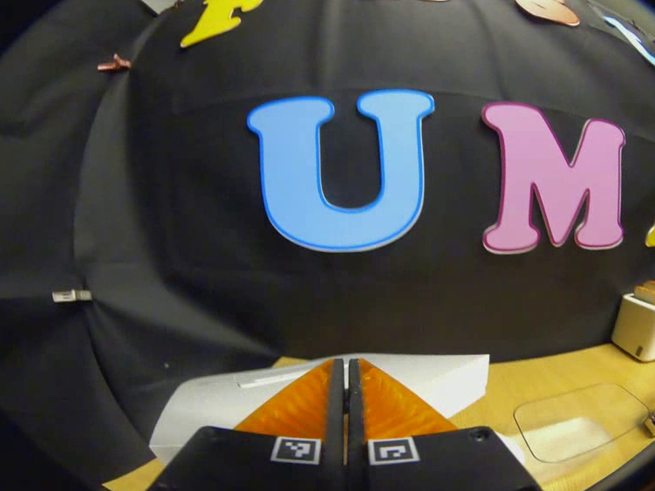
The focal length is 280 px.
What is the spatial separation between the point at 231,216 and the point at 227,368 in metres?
0.451

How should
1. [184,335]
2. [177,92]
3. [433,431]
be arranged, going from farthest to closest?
[184,335] > [177,92] > [433,431]

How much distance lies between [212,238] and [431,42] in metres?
0.626

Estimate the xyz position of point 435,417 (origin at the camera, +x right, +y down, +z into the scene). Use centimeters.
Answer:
(3.9, 7.4, 8.1)

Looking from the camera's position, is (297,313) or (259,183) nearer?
(259,183)

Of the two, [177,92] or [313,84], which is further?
[177,92]

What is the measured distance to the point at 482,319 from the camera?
1.569 feet

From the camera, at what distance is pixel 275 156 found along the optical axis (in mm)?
477

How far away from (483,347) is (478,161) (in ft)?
1.419

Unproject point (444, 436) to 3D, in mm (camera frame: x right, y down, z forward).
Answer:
(34, 67, 61)

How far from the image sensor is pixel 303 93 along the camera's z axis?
442 mm

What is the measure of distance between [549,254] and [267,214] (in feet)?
1.796

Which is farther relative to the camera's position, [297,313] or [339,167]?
[297,313]

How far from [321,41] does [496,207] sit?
494mm

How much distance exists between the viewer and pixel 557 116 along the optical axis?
1.083 ft

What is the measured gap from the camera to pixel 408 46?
0.377 meters

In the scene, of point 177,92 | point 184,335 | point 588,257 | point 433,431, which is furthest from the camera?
point 184,335

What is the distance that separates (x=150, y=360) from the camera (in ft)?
1.791

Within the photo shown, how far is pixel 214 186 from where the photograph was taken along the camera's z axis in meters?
0.520

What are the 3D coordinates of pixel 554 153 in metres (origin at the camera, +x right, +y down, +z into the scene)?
(0.403, -0.189, 0.352)

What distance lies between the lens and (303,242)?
0.505m

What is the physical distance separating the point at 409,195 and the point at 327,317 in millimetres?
311

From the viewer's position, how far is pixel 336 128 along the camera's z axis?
0.444 meters
